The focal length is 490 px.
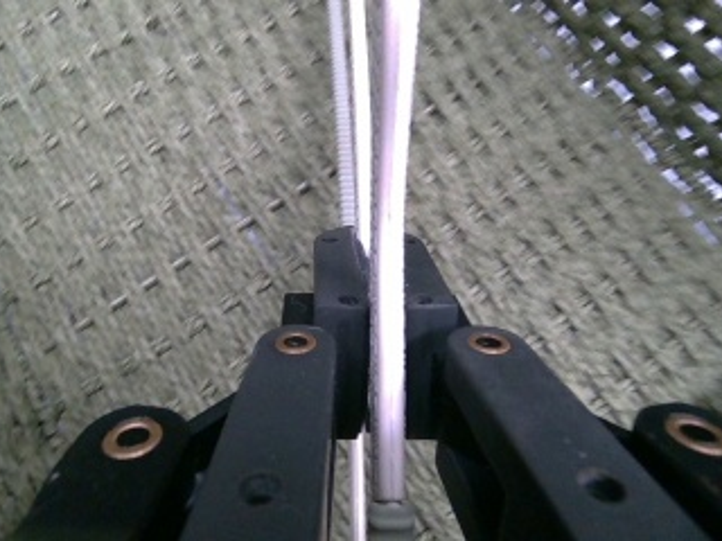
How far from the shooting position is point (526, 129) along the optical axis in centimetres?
20.5

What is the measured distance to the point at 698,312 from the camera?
0.625 ft

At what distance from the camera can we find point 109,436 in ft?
0.196

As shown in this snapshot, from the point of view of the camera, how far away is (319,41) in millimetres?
209

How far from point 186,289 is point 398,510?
12.7 cm

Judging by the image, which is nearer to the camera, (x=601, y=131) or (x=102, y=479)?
(x=102, y=479)

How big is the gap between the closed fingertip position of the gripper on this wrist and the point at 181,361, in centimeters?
9.3

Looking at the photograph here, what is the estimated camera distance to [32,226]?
0.176 metres

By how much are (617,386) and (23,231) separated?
0.739 ft

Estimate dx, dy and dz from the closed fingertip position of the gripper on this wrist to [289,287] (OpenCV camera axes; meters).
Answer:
(-0.025, 0.011, 0.071)

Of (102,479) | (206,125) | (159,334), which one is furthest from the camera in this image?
(206,125)

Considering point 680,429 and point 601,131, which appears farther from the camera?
point 601,131

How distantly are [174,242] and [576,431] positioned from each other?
15.5 centimetres

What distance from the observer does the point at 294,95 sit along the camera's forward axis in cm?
20.0

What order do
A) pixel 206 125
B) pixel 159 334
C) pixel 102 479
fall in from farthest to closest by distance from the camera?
1. pixel 206 125
2. pixel 159 334
3. pixel 102 479

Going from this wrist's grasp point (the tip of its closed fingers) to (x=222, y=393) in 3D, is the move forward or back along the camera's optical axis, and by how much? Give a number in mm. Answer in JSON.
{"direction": "forward", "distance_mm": 59}

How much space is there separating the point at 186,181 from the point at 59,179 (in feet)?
0.159

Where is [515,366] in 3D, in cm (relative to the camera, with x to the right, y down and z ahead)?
(2.3, 1.4, 7.4)

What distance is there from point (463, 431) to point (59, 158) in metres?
0.184

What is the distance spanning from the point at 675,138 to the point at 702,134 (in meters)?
0.011

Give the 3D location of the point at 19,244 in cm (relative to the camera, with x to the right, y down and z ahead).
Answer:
(-12.7, -1.0, 17.4)

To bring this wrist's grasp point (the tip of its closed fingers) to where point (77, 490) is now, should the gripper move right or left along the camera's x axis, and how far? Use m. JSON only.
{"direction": "left", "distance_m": 0.030}

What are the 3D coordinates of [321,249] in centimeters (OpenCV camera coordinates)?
(-1.0, -0.5, 11.6)

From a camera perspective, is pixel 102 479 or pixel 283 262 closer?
pixel 102 479

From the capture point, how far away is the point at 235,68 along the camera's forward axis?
0.201 metres

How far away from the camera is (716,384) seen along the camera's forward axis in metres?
0.184

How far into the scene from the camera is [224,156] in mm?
190
